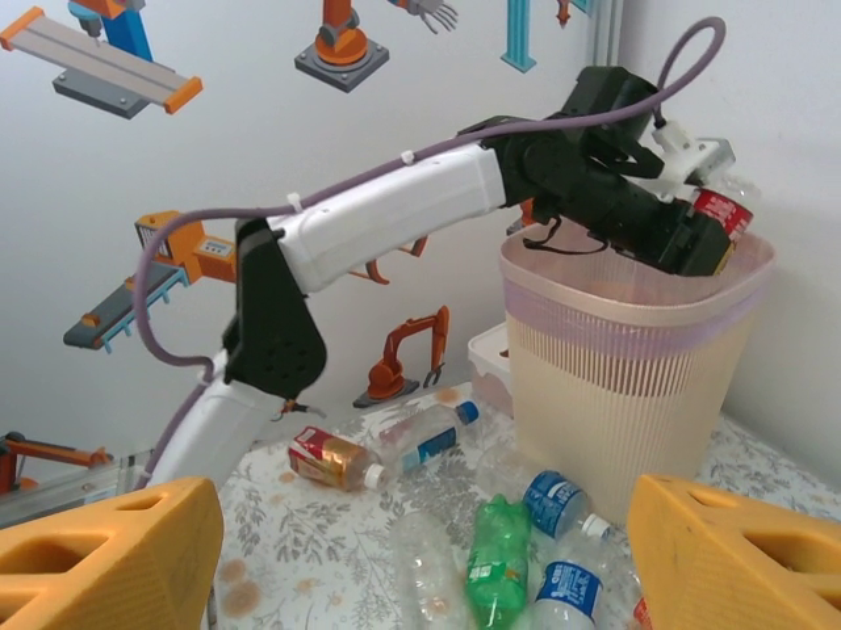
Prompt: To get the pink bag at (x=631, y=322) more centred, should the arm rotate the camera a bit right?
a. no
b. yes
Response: b. yes

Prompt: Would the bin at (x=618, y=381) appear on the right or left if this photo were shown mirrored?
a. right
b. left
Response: b. left

